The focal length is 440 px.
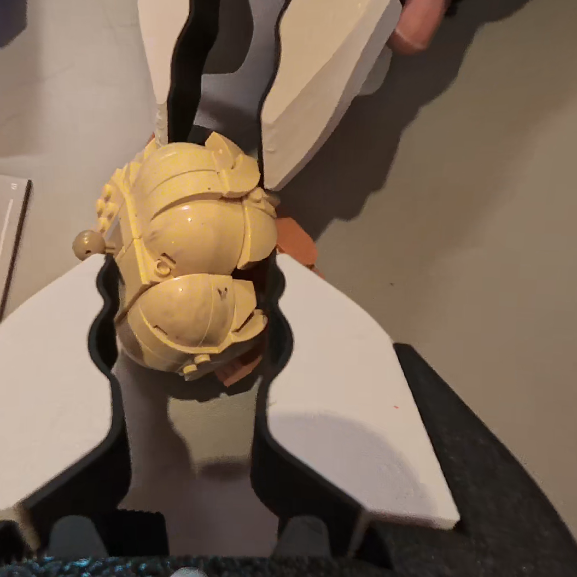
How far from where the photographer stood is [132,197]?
131mm

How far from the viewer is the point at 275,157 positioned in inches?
5.12

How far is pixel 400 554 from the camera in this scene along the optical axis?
60 millimetres

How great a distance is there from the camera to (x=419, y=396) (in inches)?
3.38

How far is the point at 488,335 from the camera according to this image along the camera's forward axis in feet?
0.70

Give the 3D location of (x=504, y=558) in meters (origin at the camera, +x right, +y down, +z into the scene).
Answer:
(0.026, 0.035, 0.063)

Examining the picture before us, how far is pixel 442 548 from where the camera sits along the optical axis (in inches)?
2.45

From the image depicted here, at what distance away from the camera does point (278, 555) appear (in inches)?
2.17

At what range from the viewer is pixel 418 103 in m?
0.23

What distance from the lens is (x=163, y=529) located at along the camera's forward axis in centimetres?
16.7
